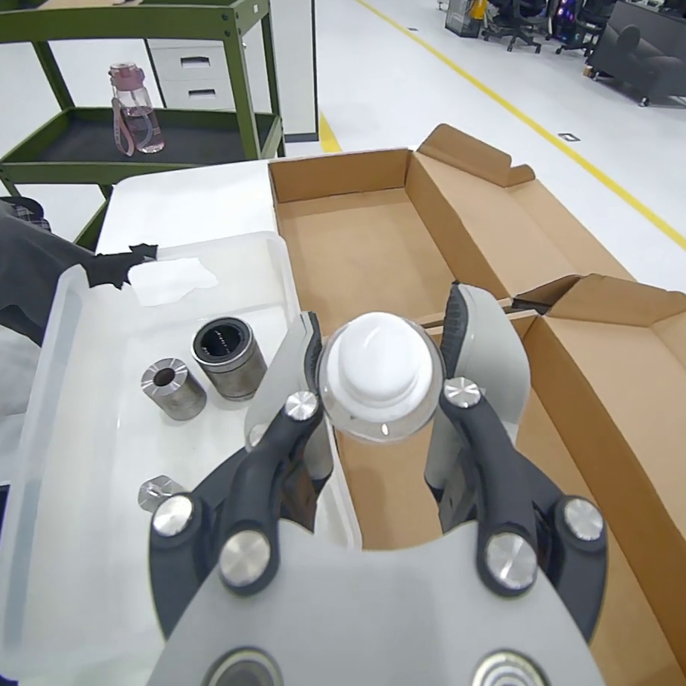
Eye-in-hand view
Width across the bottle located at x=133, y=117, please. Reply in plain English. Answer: To grasp the bottle located at x=133, y=117, the gripper must open about 9.9 cm.
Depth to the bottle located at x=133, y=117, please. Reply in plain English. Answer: The bottle located at x=133, y=117 is at a depth of 89.8 cm.
